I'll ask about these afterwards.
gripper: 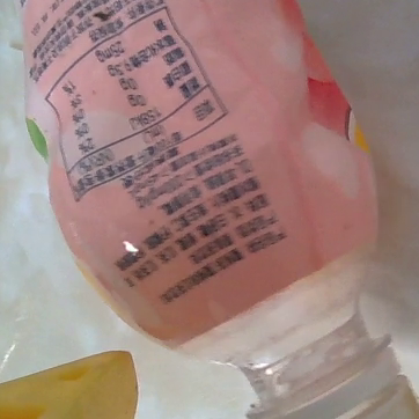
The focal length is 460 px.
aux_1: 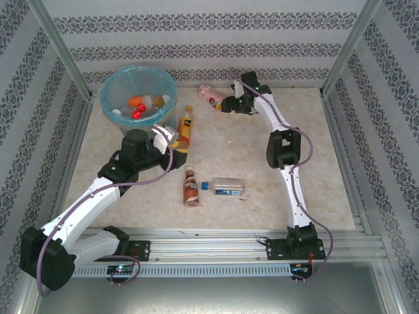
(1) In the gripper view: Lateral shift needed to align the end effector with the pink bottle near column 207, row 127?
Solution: Left by 0.5 inches.
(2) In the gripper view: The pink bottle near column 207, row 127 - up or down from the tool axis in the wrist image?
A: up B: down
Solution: A
